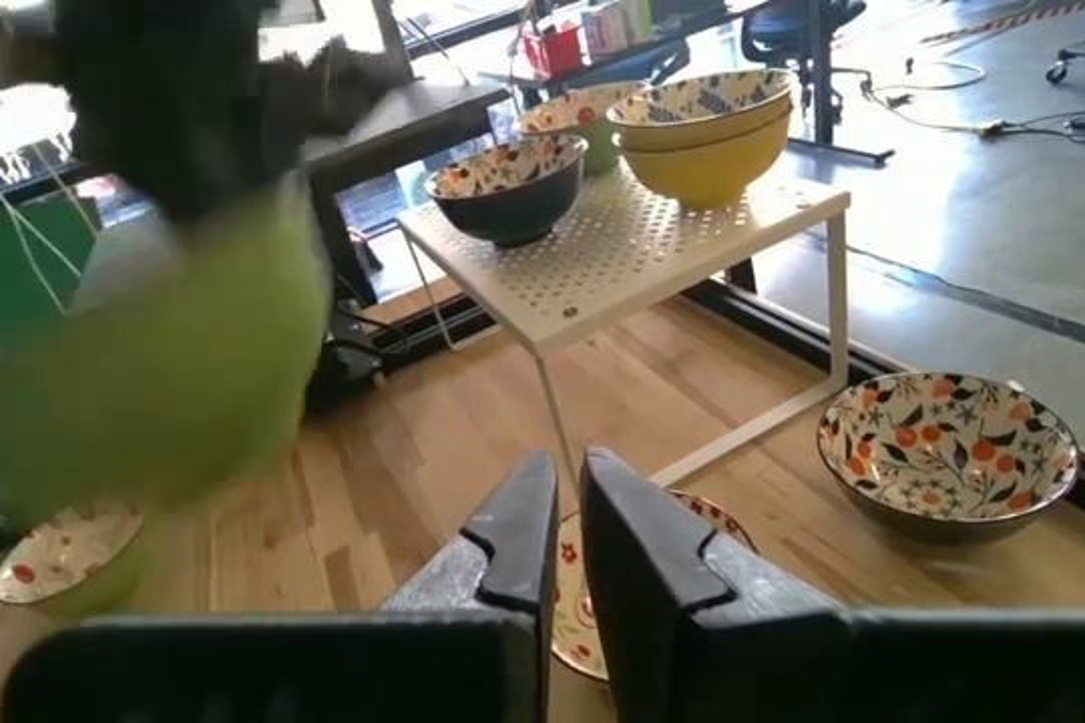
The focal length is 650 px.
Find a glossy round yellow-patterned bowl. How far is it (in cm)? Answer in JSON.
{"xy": [702, 173], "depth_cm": 41.0}
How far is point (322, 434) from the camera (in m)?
0.635
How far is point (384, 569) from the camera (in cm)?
46.5
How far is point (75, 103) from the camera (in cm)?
19.5
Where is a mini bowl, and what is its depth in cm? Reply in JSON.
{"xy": [575, 643], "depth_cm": 36.3}
